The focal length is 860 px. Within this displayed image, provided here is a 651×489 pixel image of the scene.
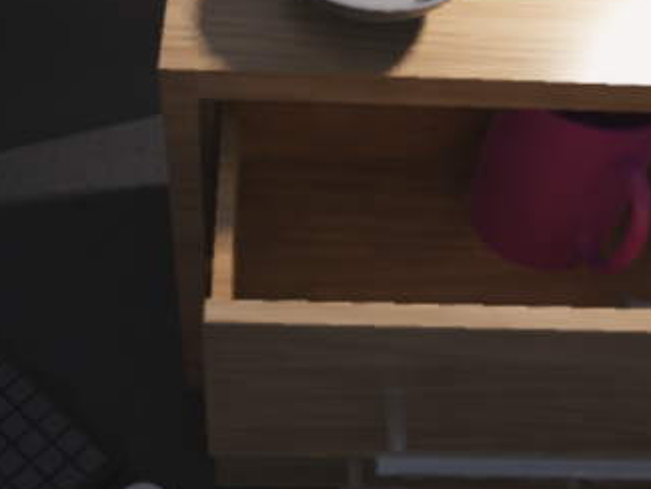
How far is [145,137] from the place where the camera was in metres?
0.79

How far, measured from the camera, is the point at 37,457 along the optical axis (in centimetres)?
57.0

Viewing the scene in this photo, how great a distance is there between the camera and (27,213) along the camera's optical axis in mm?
722

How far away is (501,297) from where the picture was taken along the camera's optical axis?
0.51 metres

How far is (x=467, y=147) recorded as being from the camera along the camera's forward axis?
0.56 meters

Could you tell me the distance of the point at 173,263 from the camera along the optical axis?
70.2cm

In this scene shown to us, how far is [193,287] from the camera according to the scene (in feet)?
1.75

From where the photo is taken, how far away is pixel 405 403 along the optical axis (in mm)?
391

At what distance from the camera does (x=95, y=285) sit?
682mm

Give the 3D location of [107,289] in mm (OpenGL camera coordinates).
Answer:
(-176, -36, -680)
